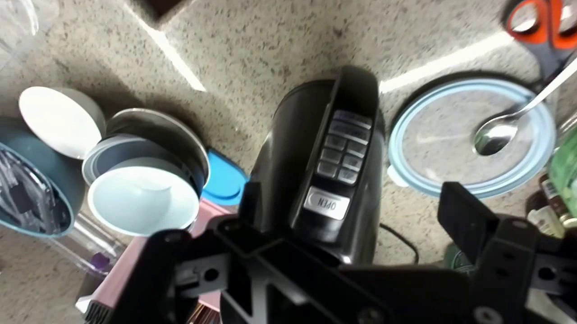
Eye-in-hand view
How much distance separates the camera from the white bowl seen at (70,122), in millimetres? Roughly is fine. Around 497 mm.
